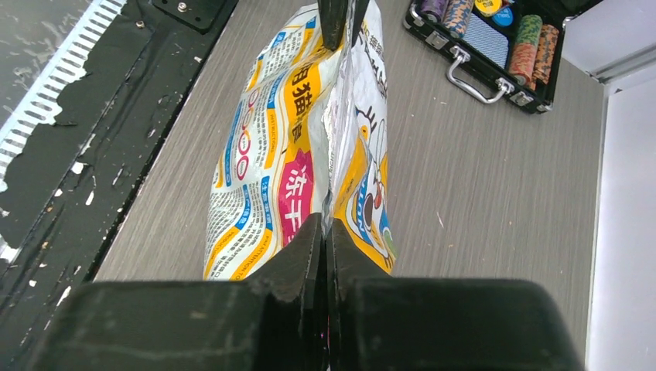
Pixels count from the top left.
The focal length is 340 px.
Q1. What is the distance between the camera and the spot at 611,124?
A1. 26.9 inches.

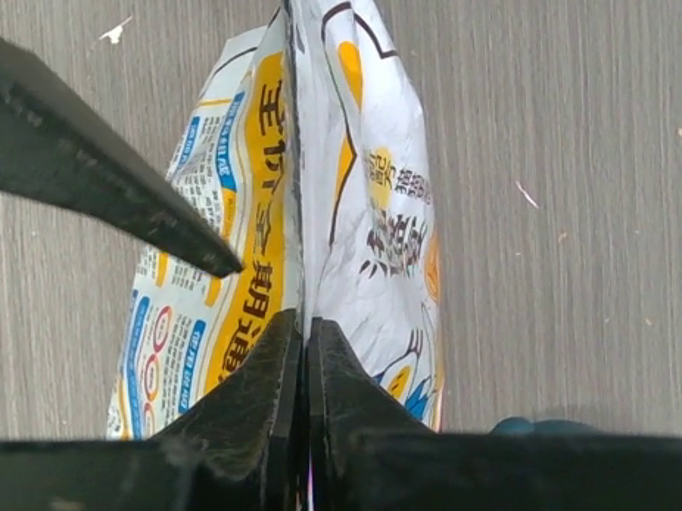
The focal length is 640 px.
Q2. What is the distance between the camera and the spot at 74,287?
A2. 14.9 inches.

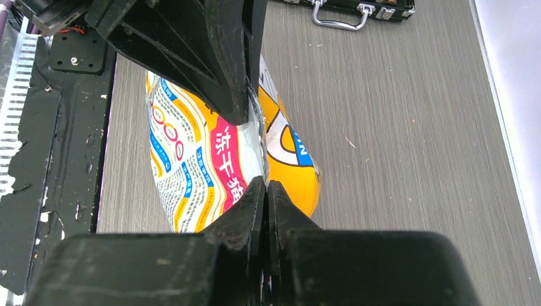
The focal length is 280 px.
Q3. What is the distance between the camera and the spot at 278,199?
A3. 4.3 inches.

